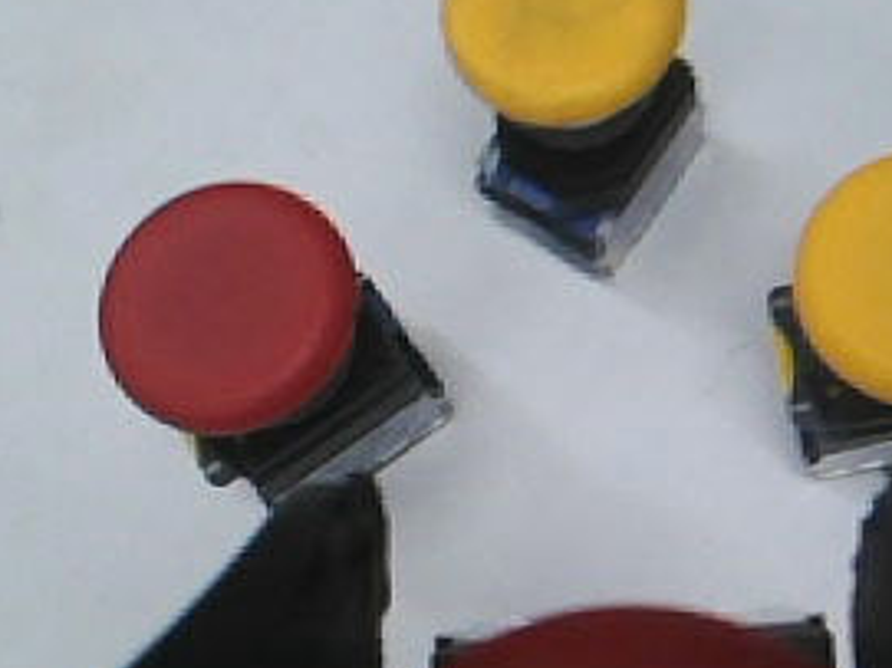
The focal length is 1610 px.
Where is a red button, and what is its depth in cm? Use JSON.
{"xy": [232, 294], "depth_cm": 23.8}
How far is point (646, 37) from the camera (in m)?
0.246
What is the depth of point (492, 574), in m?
0.297
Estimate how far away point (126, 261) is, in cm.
24.1
